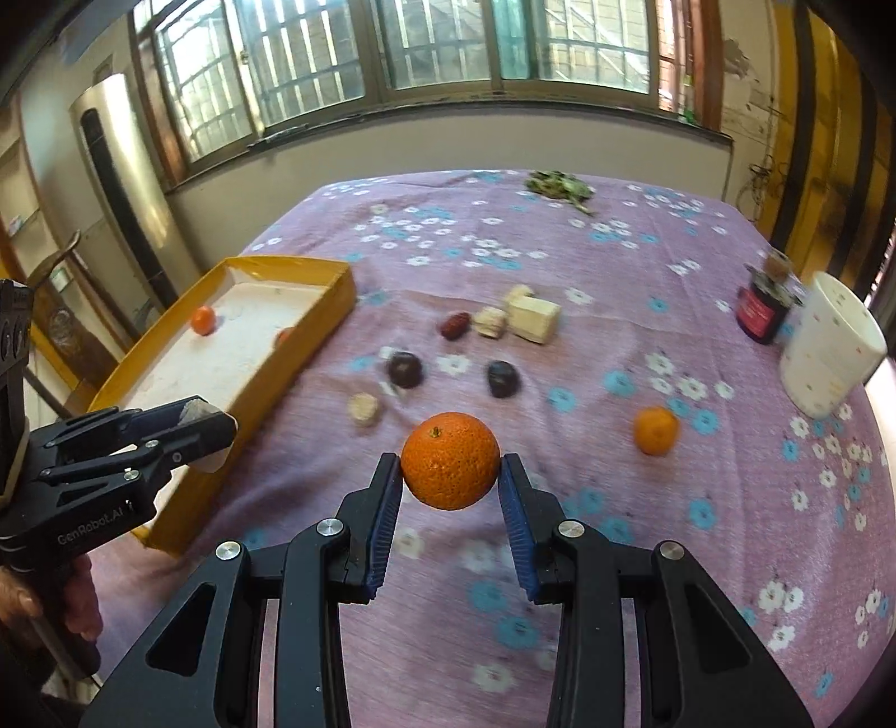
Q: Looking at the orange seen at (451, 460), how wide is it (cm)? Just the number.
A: 3.4
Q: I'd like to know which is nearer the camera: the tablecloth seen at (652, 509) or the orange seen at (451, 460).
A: orange
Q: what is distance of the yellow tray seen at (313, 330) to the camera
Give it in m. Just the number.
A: 0.287
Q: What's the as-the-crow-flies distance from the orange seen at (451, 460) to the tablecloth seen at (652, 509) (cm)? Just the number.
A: 15.0
